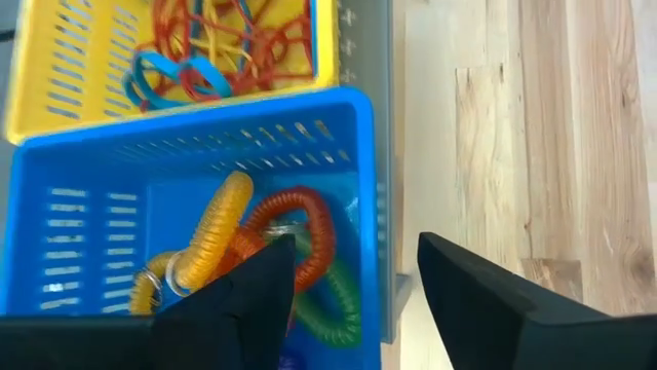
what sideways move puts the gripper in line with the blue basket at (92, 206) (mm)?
125 millimetres to the left
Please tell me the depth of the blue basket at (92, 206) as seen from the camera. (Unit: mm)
about 158 millimetres
